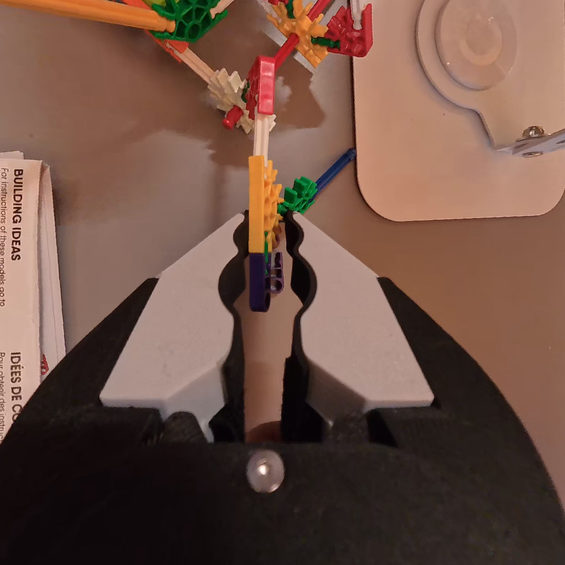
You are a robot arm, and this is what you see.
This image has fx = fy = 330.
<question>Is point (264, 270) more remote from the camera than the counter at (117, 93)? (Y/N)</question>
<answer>N</answer>
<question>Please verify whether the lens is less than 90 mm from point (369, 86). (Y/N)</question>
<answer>N</answer>
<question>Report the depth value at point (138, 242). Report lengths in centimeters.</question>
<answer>Looks like 16.7 cm.</answer>
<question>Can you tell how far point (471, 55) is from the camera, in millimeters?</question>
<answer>Looks like 195 mm.</answer>
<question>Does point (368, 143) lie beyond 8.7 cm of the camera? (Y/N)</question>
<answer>Y</answer>
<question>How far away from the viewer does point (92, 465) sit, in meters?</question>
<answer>Approximately 0.056 m.</answer>
